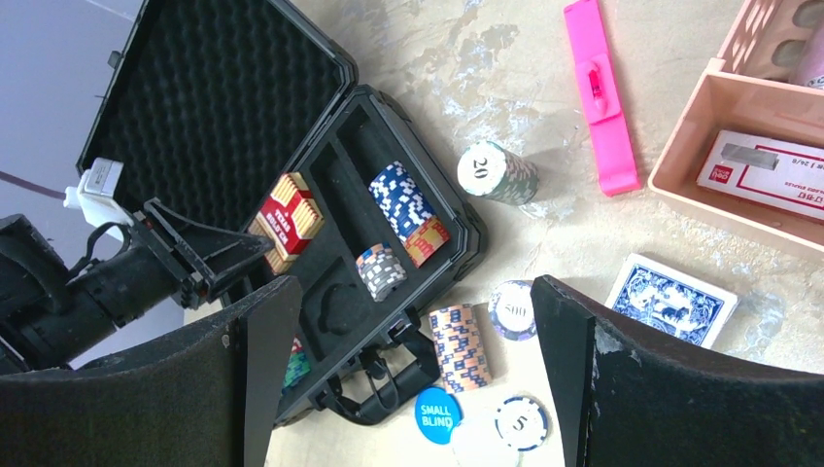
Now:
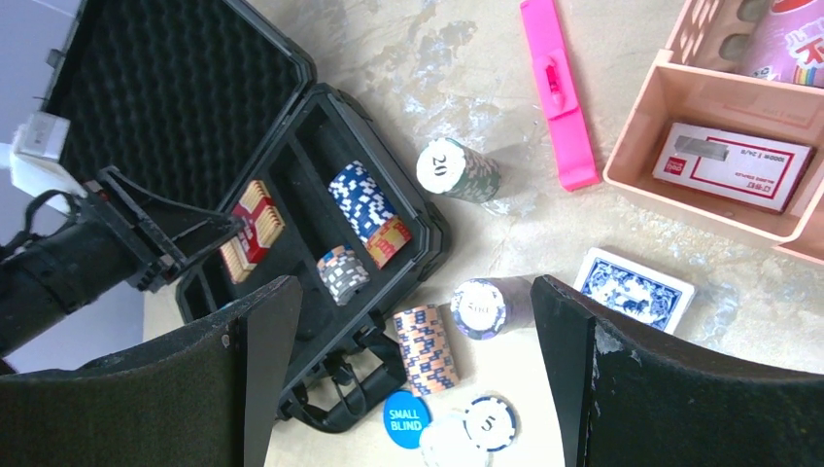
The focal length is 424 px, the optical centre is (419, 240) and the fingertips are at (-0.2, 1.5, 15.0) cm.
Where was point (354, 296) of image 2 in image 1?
[391, 293]
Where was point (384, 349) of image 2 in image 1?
[418, 346]
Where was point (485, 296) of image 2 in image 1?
[522, 298]
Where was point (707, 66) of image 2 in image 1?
[759, 73]
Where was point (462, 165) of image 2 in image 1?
[502, 169]
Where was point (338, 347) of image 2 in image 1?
[374, 342]
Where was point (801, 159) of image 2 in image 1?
out of view
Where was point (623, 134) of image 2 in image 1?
[670, 142]
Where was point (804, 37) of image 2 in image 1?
out of view
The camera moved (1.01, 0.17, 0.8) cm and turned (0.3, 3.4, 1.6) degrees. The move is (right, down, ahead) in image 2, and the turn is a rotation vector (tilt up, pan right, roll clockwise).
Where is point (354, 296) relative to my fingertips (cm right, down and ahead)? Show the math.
Match in image 1: (391, 293)
Lens distortion: small
Corrected for the turn = (391, 293) rotated by (-0.3, -3.4, -1.6) degrees = (367, 297)
Disparity in x = 367 − 354 = 13 px
Pixels from centre = 367 − 419 = -52 px
Depth = (focal length × move right − pixels from centre × move ahead) / disparity = (424 × 1.01 − (-52) × 0.8) / 13 = (428.24 − (-41.6)) / 13 = 469.84 / 13 = 36.1 cm
Right of the camera = (x − centre x) × depth / focal length = (354 − 419) × 36.1 / 424 = -5.5 cm
Down from the camera = (y − centre y) × depth / focal length = (296 − 240) × 36.1 / 424 = 4.8 cm
From the fingertips = (right, down, depth) − fingertips = (-5.5, 4.8, 36.1) − (-0.2, 1.5, 15.0) = (-5.3, 3.3, 21.1) cm
Is that point where the fingertips would close? no
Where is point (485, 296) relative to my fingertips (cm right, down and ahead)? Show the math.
Match in image 1: (522, 298)
Lens distortion: small, but there's too little parallax to triangulate reliably
Depth ≈ 27.4 cm
Right of the camera = (x − centre x) × depth / focal length = (485 − 419) × 27.4 / 424 = 4.3 cm
Down from the camera = (y − centre y) × depth / focal length = (296 − 240) × 27.4 / 424 = 3.6 cm
From the fingertips = (right, down, depth) − fingertips = (4.3, 3.6, 27.4) − (-0.2, 1.5, 15.0) = (4.5, 2.1, 12.4) cm
Is that point where the fingertips would close? no
